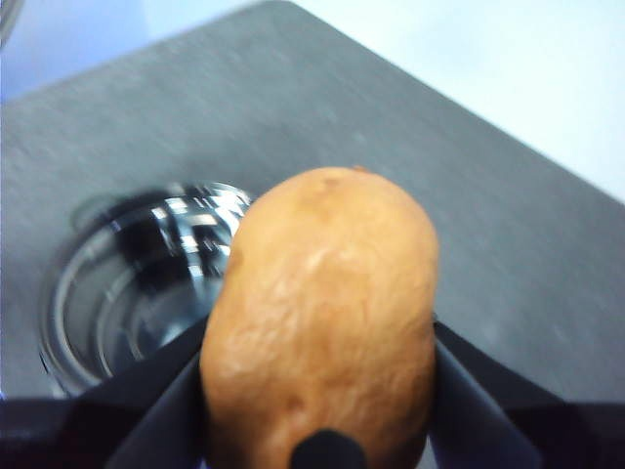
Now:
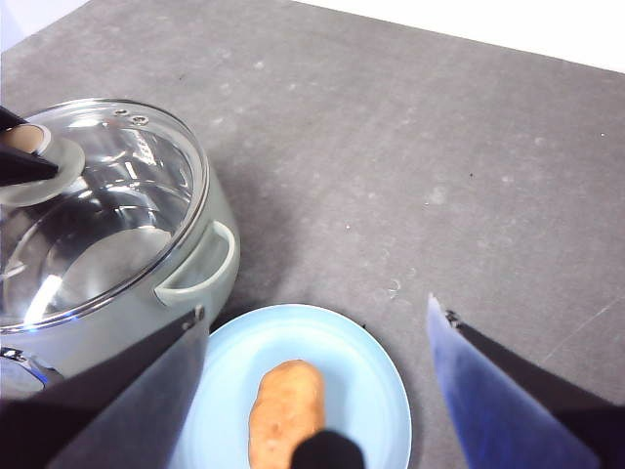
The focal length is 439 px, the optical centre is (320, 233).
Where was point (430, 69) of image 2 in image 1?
[519, 191]
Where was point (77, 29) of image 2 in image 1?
[201, 44]
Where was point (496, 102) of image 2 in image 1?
[573, 248]
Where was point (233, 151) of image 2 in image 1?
hidden
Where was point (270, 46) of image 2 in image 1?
[374, 118]
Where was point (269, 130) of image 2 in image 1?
hidden
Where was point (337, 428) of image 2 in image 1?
out of view
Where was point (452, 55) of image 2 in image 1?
[544, 181]
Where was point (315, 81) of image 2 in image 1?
[408, 172]
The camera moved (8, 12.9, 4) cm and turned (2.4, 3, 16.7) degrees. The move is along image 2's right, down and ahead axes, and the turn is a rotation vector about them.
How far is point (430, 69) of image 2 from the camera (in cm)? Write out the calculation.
Match in image 1: (519, 191)
Lens distortion: small
Without the rotation = (519, 191) rotated by (-2.4, -3, -16.7) degrees = (474, 159)
Shift in y = 159 − 69 = 90 px
Pixels from centre = 159 − 233 = -74 px
Depth = (focal length × move down − pixels from centre × move ahead) / shift = (439 × 12.9 − (-74) × 4) / 90 = (5663.1 − (-296)) / 90 = 5959.1 / 90 = 66.2 cm
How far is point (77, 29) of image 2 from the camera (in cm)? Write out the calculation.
Match in image 1: (201, 44)
Lens distortion: small
Without the rotation = (201, 44) rotated by (-2.4, -3, -16.7) degrees = (131, 107)
Shift in y = 107 − 29 = 78 px
Pixels from centre = 107 − 233 = -126 px
Depth = (focal length × move down − pixels from centre × move ahead) / shift = (439 × 12.9 − (-126) × 4) / 78 = (5663.1 − (-504)) / 78 = 6167.1 / 78 = 79.1 cm
